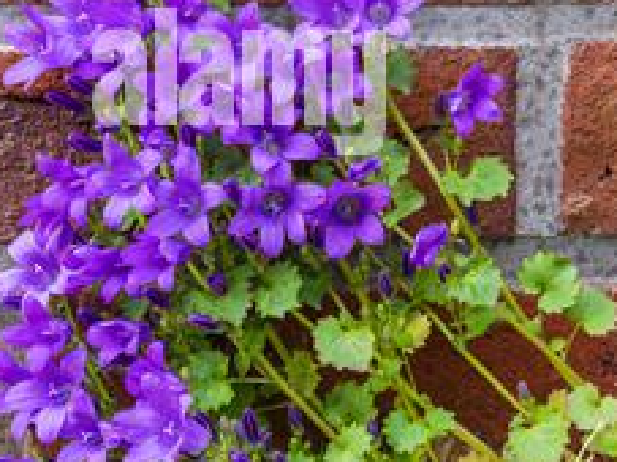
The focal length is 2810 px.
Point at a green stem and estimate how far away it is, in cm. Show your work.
Pixel: (479, 251)
Opposite edges: (390, 99), (569, 387)
Apparent size = sqrt((569 - 390)**2 + (387 - 99)**2) = 339 px
Actual size ~ 11.1 cm
Depth = focal length * actual size / apparent size = 2810 * 11.1 / 339 = 92.0 cm
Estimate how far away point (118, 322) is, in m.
0.919
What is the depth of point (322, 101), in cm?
91.8
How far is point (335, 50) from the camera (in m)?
0.914
